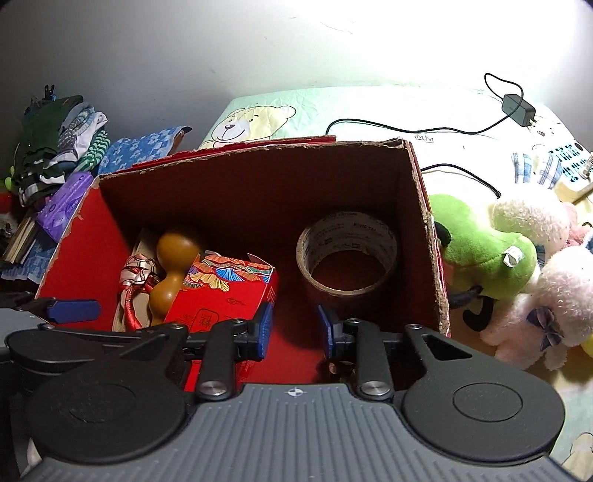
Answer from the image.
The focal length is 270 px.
Q1. what is distance of the spot at pixel x=415, y=105 to the camera
Options: 44.2 cm | 75.8 cm | 130.2 cm | 223.4 cm
A1. 44.2 cm

Q2. In this picture, how far from the camera is the red cardboard box @ x=426, y=230?
Options: 7.6 cm | 23.0 cm | 13.3 cm | 4.4 cm
A2. 13.3 cm

Q3. Which one is deeper in the image, the spot at pixel x=472, y=57 or the spot at pixel x=165, y=181?
Options: the spot at pixel x=165, y=181 | the spot at pixel x=472, y=57
A3. the spot at pixel x=472, y=57

Q4. What's the camera depth reading for the spot at pixel x=254, y=372?
Options: 22.8 cm | 12.3 cm
A4. 22.8 cm

Q5. The spot at pixel x=324, y=153 and the spot at pixel x=179, y=291: which of them is farther from the lens?
Options: the spot at pixel x=324, y=153 | the spot at pixel x=179, y=291
A5. the spot at pixel x=179, y=291

Q6. Estimate how far from the lens the spot at pixel x=321, y=80 is.
Options: 104.6 cm | 13.2 cm | 26.2 cm | 52.4 cm
A6. 52.4 cm

Q7. How far apart, point to point, are the spot at pixel x=179, y=291 and the red cardboard box @ x=426, y=230?
Options: 59.1 cm | 21.1 cm | 35.3 cm | 98.9 cm
A7. 21.1 cm

